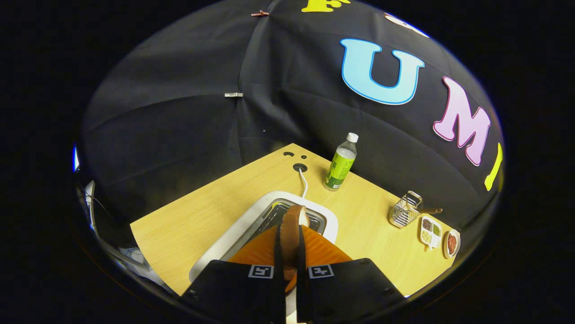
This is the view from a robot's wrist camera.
How far away from the viewer does the surface at (334, 74) sit? The depth is 0.469 m.
Between the surface at (360, 150) and the green-labelled bottle at pixel (342, 164), what's the distance? 0.218 m or so.
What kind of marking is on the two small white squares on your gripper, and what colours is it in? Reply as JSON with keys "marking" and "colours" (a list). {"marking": "square fiducial-style pattern", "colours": ["black", "white"]}
Of the spot at pixel (251, 220) and the wooden table at pixel (197, 216), which has the smaller depth? the spot at pixel (251, 220)
What distance is the surface at (284, 129) from the camera at? Around 0.749 m.
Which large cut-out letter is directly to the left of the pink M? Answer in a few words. The blue letter U.
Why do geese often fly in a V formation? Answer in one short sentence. Flying in a V lets each goose save energy by using the lift from the bird ahead.
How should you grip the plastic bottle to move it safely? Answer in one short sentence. Grasp it gently around the middle and keep it upright so that it isn't crushed or tipped over.
